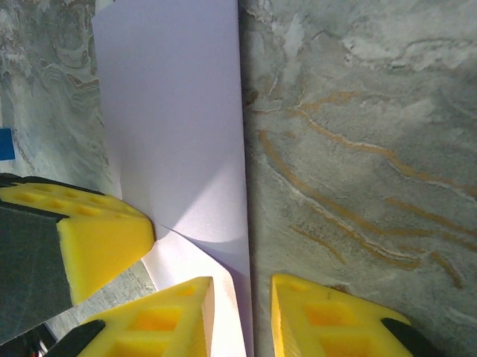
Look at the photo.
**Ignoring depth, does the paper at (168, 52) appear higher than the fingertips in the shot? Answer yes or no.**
yes

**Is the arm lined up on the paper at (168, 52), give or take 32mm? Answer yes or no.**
no

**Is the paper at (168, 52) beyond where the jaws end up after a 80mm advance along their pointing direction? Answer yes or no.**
no

